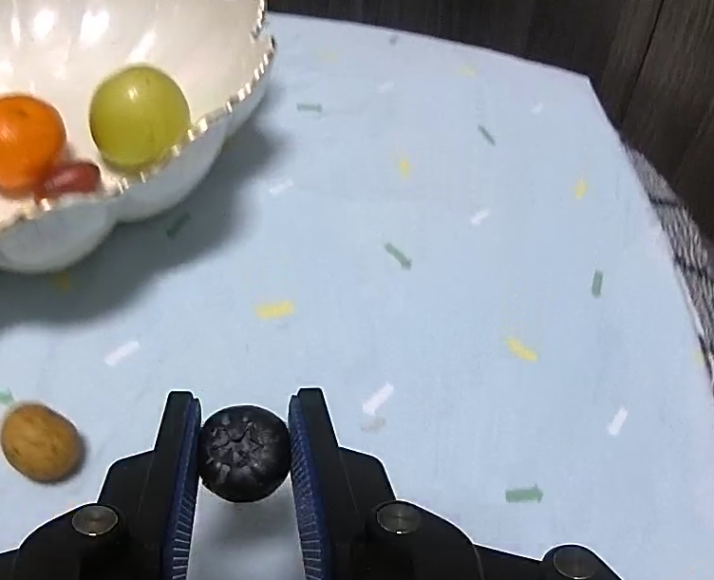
Prompt: Which is closer to where the photo was taken from, the spot at pixel 78,219 or the spot at pixel 523,92?
Response: the spot at pixel 78,219

Prompt: Range to the spot at pixel 171,537? No need to be exact.
Response: 0.08 meters

Prompt: What's the length of the vector from the spot at pixel 645,495 to the spot at pixel 171,284? No need to be exact.
Response: 0.20 meters

Prompt: Estimate the distance from the camera to the spot at pixel 388,239. No need to be exact.
Response: 0.26 meters

Prompt: depth of the spot at pixel 645,495
No need to be exact.
Response: 0.19 meters

Prompt: How far is the spot at pixel 591,501 from me, looking through this camera? No need to be exact.
Response: 0.19 meters

Prompt: How far off is the spot at pixel 171,284 from whoever took this picture? No need to be exact.
Response: 0.23 meters

